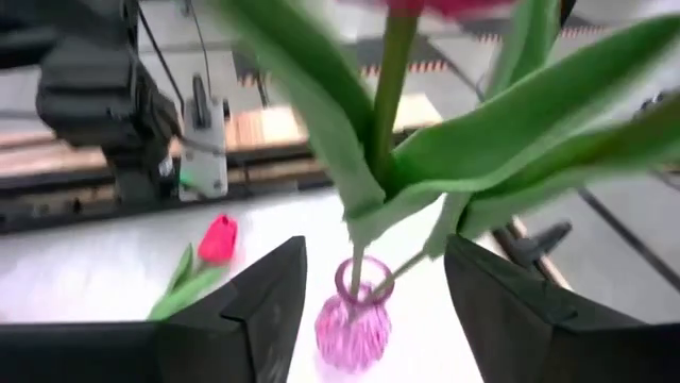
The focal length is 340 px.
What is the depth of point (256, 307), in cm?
6.2
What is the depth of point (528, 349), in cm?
6.5
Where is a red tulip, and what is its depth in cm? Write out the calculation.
Pixel: (216, 248)
Endpoints: (209, 262), (231, 219)
Size in the image = √((231 - 209)² + (262 - 219)²) = 48 px
Actual size ≈ 4.4 cm
Distance from the camera = focal length × actual size / size in the image = 340 × 4.4 / 48 = 31.2 cm
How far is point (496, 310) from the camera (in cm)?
7.6
